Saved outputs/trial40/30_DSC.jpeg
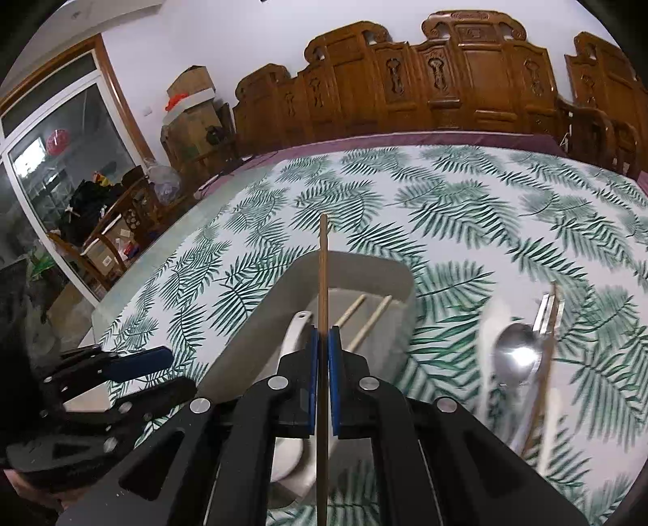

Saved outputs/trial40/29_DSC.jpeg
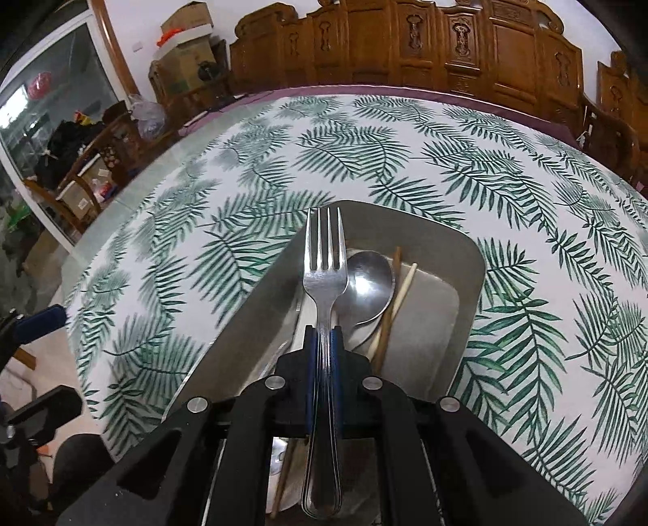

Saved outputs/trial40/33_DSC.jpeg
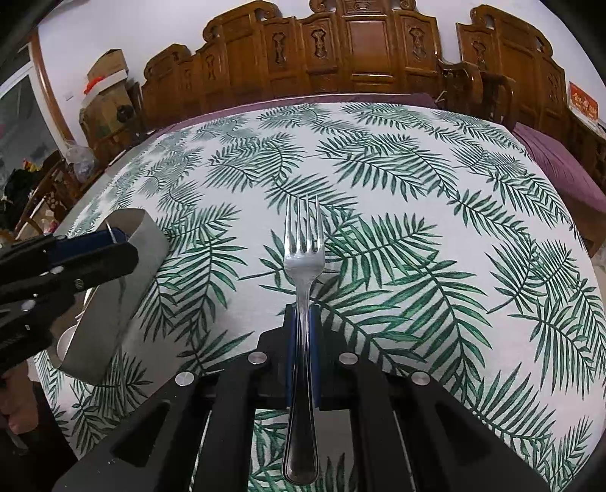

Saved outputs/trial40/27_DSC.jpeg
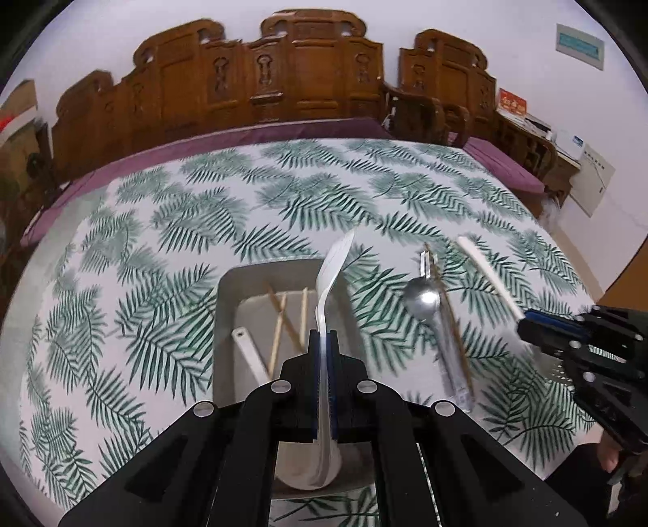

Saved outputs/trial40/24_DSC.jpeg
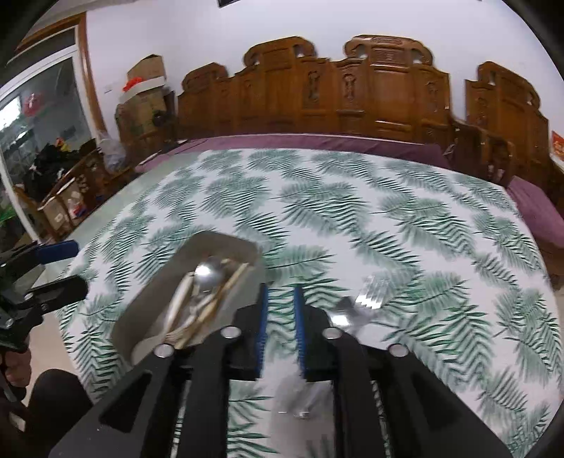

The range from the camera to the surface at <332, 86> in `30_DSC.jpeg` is 1.111 meters.
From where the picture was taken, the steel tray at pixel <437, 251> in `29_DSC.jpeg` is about 0.164 meters away.
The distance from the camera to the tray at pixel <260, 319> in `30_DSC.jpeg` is 0.217 meters.
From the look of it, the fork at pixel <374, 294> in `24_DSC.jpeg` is 0.245 meters from the camera.
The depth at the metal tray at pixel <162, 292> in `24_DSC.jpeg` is 0.260 meters.
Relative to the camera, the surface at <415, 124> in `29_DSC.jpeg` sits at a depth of 0.352 meters.
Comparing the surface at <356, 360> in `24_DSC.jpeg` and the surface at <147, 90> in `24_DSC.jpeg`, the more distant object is the surface at <147, 90> in `24_DSC.jpeg`.
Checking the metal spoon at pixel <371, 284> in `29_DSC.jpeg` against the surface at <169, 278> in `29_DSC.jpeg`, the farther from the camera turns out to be the surface at <169, 278> in `29_DSC.jpeg`.
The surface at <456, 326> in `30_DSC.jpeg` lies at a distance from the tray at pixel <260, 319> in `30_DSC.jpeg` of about 0.175 meters.
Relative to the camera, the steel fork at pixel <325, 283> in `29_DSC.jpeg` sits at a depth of 0.146 meters.
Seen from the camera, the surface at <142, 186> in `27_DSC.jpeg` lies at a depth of 0.462 meters.
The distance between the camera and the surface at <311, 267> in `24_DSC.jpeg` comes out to 0.294 meters.
